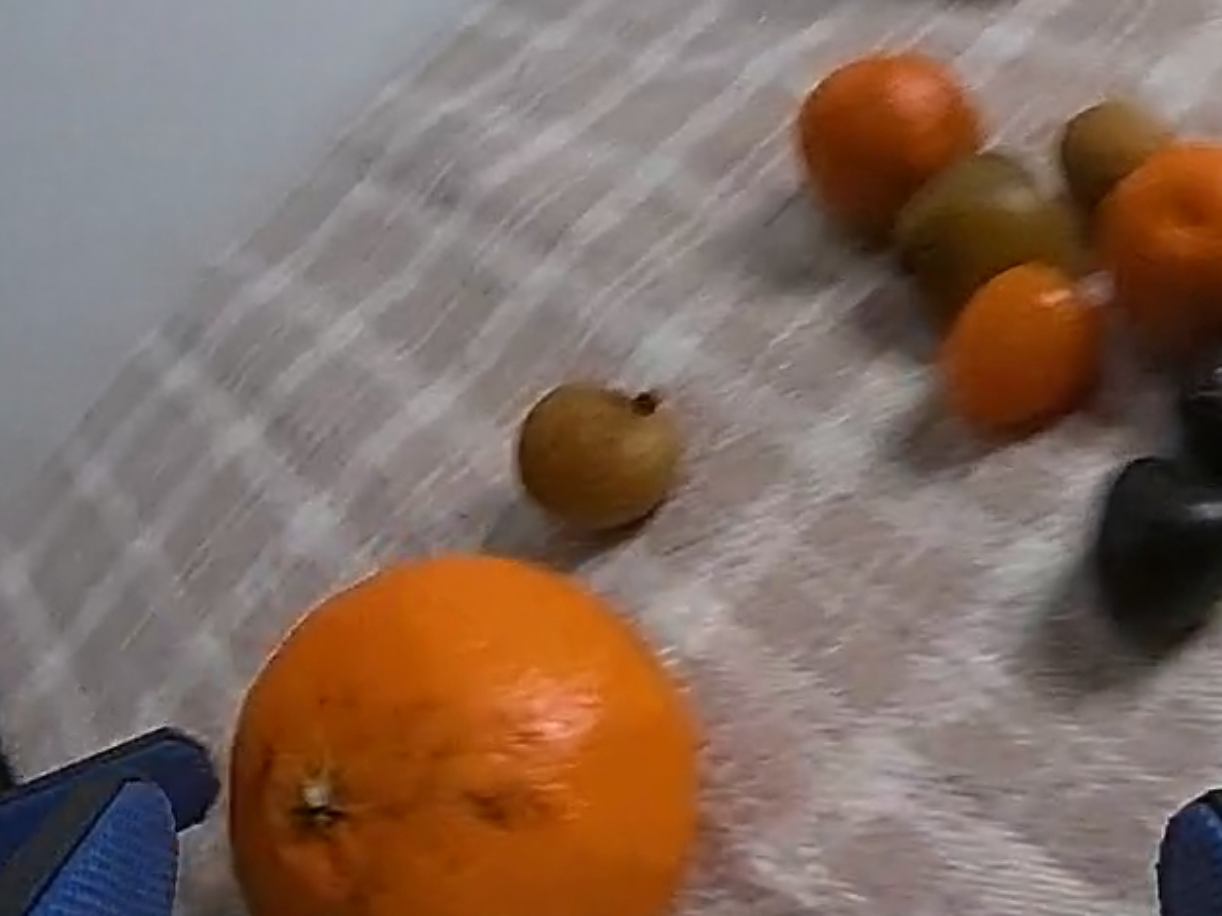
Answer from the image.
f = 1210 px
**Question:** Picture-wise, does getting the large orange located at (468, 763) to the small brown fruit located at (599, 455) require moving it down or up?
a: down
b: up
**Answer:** b

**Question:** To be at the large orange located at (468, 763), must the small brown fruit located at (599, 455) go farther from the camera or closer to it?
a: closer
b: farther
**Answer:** a

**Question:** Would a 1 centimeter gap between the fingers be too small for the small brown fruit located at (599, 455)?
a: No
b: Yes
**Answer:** b

